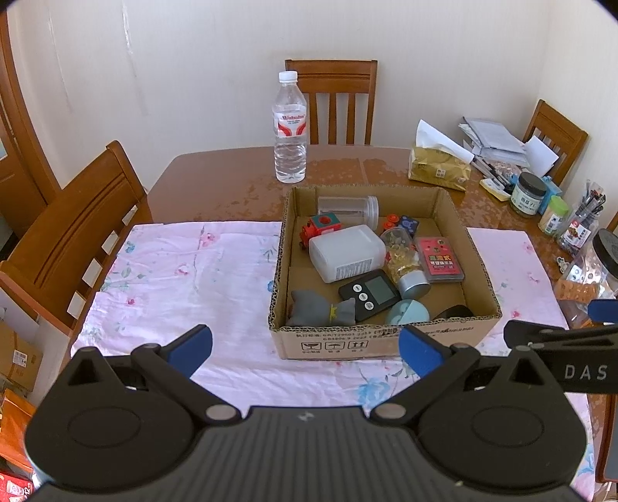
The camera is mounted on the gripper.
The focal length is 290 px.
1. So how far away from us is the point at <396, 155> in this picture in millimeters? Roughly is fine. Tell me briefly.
Maybe 636 millimeters.
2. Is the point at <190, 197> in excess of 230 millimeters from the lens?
yes
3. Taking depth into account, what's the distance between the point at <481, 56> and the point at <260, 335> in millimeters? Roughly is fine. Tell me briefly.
Just about 1459 millimeters.
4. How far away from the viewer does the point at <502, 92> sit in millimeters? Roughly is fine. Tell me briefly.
Roughly 1005 millimeters.
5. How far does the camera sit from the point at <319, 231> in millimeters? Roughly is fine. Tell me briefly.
About 373 millimeters.
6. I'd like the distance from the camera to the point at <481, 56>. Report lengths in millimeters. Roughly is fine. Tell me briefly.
Looks like 895 millimeters.
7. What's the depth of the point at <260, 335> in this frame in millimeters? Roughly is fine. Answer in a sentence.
I'd say 339 millimeters.
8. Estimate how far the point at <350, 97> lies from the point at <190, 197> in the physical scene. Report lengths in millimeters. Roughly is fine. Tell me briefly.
Around 892 millimeters, point to point.
